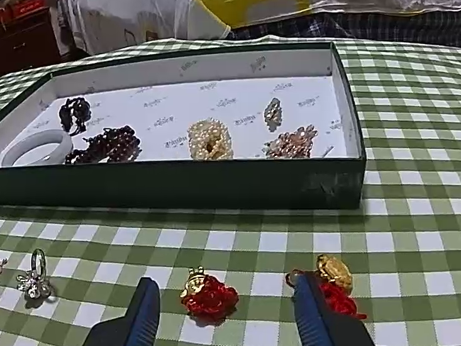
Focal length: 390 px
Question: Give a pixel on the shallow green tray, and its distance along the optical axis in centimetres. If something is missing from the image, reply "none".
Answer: column 161, row 190, 22.8 cm

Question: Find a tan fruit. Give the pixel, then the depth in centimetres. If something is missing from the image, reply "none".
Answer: none

